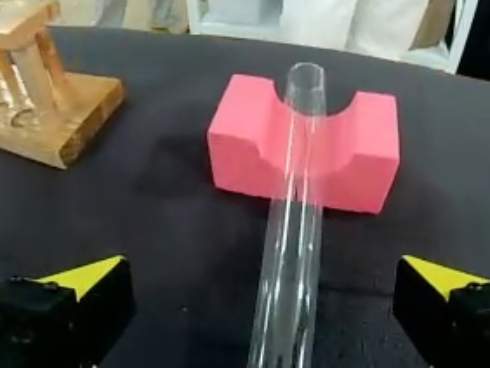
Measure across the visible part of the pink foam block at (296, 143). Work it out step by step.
Actual span ≈ 7.8 cm
Edges: (209, 131), (398, 157)
Span in pixels = sqrt((398 - 209)^2 + (157 - 131)^2) = 191 px
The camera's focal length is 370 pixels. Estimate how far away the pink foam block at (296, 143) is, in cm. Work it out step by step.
Distance = focal length * actual span / span in pixels = 370 * 7.8 / 191 = 15.1 cm
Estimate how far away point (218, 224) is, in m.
0.160
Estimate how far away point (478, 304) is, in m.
0.064
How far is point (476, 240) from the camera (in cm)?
15.4
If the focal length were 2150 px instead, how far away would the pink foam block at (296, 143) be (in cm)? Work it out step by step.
Distance = focal length * actual span / span in pixels = 2150 * 7.8 / 191 = 87.8 cm
